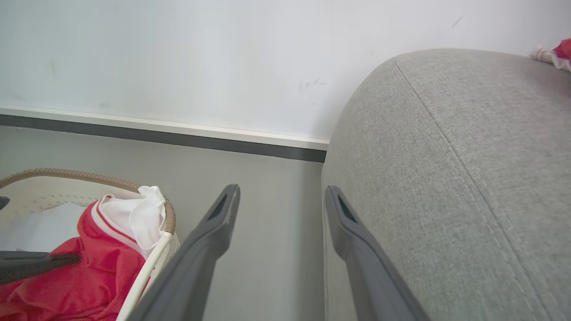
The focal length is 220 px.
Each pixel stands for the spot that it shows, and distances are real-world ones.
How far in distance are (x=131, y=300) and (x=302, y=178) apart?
1.331 feet

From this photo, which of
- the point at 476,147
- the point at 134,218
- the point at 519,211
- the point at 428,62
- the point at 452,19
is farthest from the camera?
the point at 452,19

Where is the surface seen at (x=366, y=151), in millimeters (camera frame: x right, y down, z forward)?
(77, -25, 208)

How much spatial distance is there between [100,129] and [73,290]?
1.565 ft

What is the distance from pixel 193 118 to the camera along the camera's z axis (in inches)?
20.73

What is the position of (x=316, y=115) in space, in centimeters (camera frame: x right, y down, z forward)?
(6.9, -14.1, 49.1)

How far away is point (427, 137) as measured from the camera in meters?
0.159

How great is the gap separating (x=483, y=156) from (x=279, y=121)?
0.424 m

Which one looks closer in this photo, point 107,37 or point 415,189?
point 415,189

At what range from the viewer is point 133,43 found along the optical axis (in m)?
0.406

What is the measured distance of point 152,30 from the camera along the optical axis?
386 mm

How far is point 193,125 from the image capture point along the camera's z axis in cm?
53.5

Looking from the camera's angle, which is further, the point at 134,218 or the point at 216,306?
the point at 216,306

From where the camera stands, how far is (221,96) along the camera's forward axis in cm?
47.7

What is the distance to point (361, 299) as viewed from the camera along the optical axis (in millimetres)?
67

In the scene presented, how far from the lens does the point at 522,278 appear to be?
8.7 centimetres

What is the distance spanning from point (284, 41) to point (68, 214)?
46.3cm

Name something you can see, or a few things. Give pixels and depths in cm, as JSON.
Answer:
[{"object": "basket", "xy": [89, 178], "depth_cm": 30.8}, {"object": "seat", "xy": [446, 156], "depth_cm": 14.1}]
